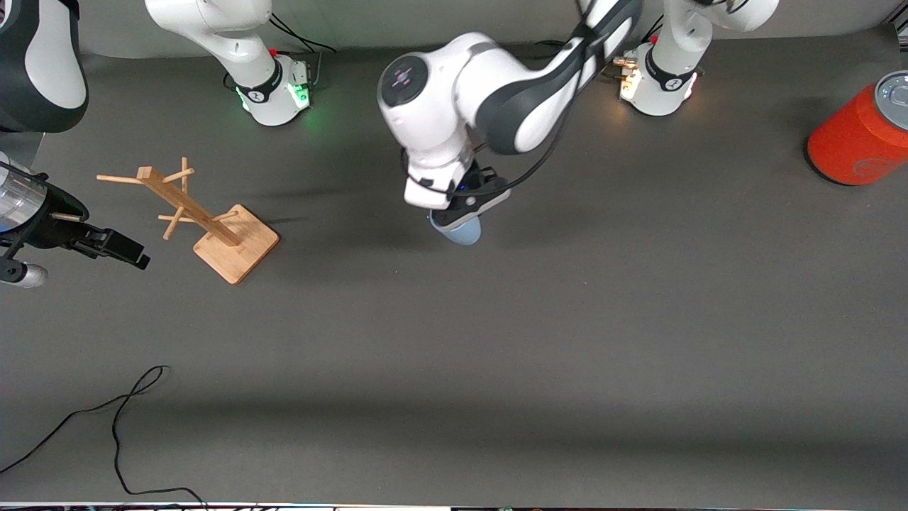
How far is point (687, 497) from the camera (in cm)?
91.5
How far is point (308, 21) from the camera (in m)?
1.278
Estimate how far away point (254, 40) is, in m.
1.067
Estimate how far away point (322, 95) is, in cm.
129.2
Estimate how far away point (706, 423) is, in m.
0.957
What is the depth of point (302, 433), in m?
0.986
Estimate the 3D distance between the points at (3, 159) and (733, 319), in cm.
126.4
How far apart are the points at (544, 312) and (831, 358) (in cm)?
61.1
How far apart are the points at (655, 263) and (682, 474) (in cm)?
44.8
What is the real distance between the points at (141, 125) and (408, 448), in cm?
113.4
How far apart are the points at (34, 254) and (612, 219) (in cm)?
144.8
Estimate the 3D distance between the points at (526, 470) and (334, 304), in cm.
55.4
